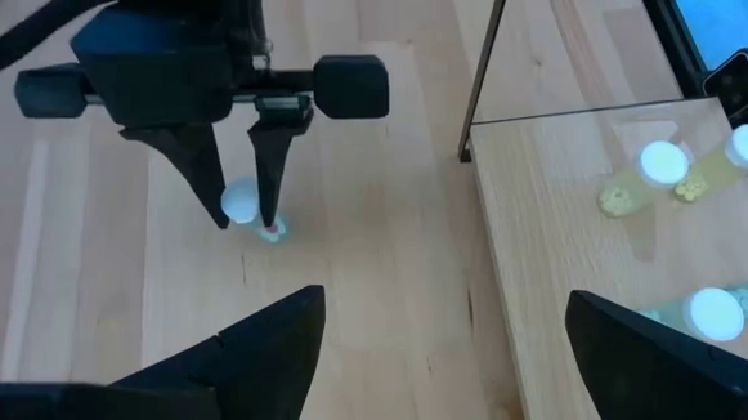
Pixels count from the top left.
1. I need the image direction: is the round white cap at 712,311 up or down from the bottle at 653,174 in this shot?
down
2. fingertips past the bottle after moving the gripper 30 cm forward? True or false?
true
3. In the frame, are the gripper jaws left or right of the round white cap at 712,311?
left
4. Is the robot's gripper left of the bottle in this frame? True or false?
true
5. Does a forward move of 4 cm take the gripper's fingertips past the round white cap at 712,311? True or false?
false
